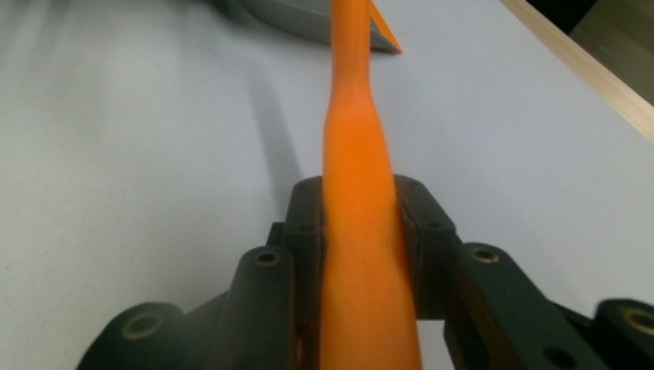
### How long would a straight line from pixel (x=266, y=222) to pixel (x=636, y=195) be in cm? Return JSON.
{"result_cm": 24.1}

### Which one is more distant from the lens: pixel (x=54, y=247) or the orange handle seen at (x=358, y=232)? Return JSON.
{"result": "pixel (x=54, y=247)"}

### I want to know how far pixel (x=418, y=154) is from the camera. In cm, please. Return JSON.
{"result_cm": 21.2}

